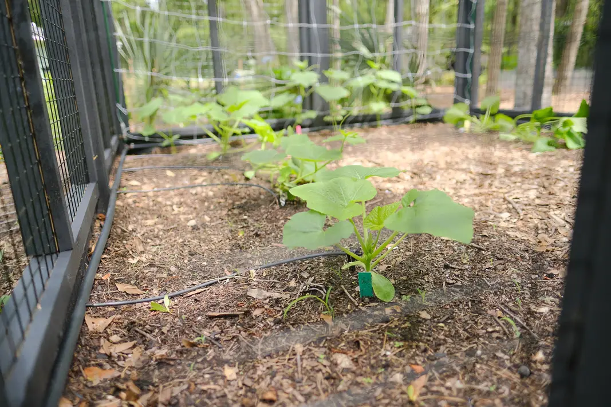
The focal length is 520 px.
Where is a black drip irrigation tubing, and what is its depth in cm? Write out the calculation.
Pixel: (219, 279)
Edge pixels: (87, 305), (345, 253)
Apparent span = sqrt((345 - 87)^2 + (305 - 253)^2) = 263 px
Actual span ≈ 46.1 cm
Distance = focal length * actual span / apparent span = 520 * 46.1 / 263 = 91.1 cm
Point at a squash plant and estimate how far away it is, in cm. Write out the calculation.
Pixel: (392, 218)
Edge pixels: (293, 216), (471, 224)
Apparent span = sqrt((471 - 293)^2 + (224 - 216)^2) = 178 px
Actual span ≈ 27.3 cm
Distance = focal length * actual span / apparent span = 520 * 27.3 / 178 = 79.8 cm
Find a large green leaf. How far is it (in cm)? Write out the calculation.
Pixel: (432, 216)
Edge pixels: (393, 213), (472, 222)
Apparent span = sqrt((472 - 393)^2 + (222 - 213)^2) = 80 px
Actual span ≈ 11.2 cm
Distance = focal length * actual span / apparent span = 520 * 11.2 / 80 = 72.8 cm
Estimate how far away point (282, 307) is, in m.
0.818
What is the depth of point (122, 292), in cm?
88.9
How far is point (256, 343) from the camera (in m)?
0.737
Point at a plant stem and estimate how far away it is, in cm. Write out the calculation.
Pixel: (388, 251)
Edge pixels: (371, 267), (407, 233)
Apparent span = sqrt((407 - 371)^2 + (267 - 233)^2) = 50 px
Actual span ≈ 7.8 cm
Distance = focal length * actual span / apparent span = 520 * 7.8 / 50 = 81.1 cm
